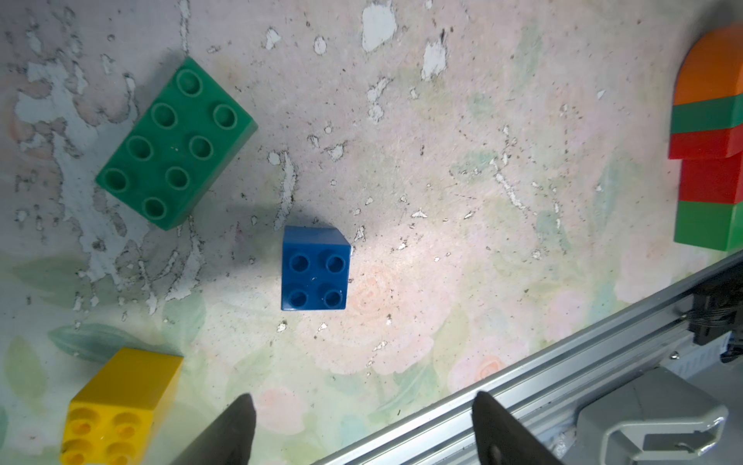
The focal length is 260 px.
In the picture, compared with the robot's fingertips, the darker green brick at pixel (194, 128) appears higher.
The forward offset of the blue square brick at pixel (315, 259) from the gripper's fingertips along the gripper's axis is 4.2 cm.
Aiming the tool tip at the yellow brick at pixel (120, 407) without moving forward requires 10.9 cm left and 2.4 cm down.
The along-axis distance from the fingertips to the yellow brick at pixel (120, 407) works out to 1.2 cm.
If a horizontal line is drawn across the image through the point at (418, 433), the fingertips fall above it.
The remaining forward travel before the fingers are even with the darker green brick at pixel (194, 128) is 5.9 cm.
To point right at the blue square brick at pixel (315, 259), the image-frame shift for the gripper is up.
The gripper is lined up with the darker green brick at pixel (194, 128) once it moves 7.2 cm left and 8.1 cm up.
